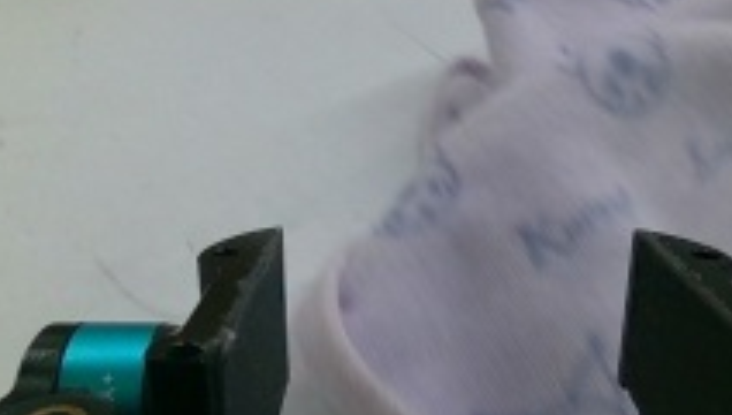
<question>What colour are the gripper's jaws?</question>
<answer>Black</answer>
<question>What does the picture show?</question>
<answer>A crumpled, pale fabric item with printed writing and round designs lies on a white surface between two black gripper jaws.</answer>
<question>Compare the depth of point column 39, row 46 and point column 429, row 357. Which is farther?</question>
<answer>Point column 39, row 46</answer>
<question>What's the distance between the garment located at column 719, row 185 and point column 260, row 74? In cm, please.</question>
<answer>15 centimeters</answer>
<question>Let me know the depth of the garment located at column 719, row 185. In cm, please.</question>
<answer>19 centimeters</answer>
